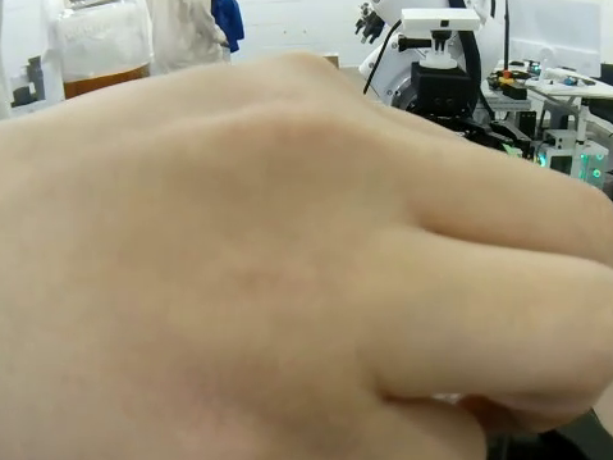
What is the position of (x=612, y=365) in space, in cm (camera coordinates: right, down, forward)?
(5.3, 2.4, 6.6)

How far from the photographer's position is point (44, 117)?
0.261ft

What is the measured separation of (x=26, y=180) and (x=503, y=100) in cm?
219.5

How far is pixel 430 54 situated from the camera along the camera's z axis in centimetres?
43.5

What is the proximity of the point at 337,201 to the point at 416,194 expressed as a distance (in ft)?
0.04

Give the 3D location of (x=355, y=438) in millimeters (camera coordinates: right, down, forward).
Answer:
(8, 35, 71)

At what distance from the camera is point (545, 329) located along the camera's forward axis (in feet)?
0.22

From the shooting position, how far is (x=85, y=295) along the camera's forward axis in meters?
0.07

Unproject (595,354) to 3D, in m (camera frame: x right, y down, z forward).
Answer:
(0.048, 0.021, 0.065)

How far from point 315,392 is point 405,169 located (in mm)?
38

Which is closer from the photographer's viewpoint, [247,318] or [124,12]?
[247,318]

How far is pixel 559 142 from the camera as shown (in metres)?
2.19

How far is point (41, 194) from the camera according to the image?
77mm

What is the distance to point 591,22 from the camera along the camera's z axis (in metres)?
1.68

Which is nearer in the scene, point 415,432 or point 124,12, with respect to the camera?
point 415,432

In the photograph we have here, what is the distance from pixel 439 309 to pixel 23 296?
0.07 m

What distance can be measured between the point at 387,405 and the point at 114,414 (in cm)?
4.7

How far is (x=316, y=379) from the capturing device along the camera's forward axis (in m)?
0.07

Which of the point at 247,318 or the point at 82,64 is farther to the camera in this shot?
the point at 82,64

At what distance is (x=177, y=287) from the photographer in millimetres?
72
